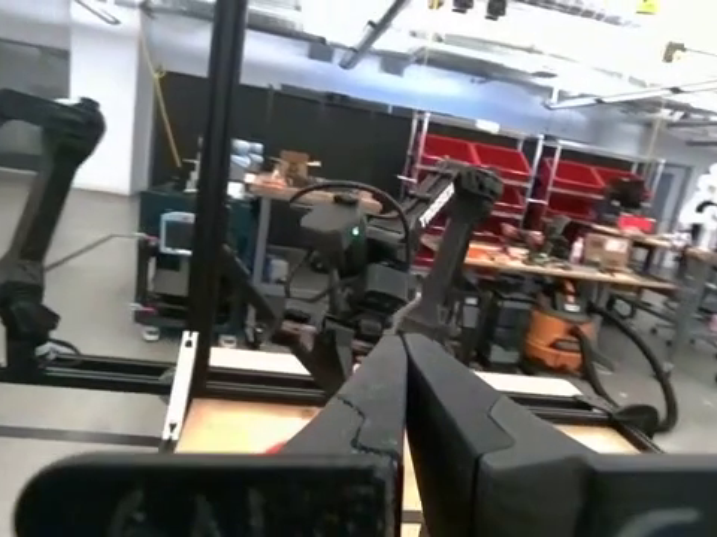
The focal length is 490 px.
Next, the distance between the surface at (248,342) and the surface at (671,407). In m, please. Number only. 2.59
Quick check: how far is the surface at (236,340) from the surface at (568,349) in m? Number only. 2.15
Work out how far the surface at (684,431) is from the camera's viewpoint. In m, please. Number only. 2.78
In this picture, how far from the camera is the surface at (671,407) in m? Number only. 2.93
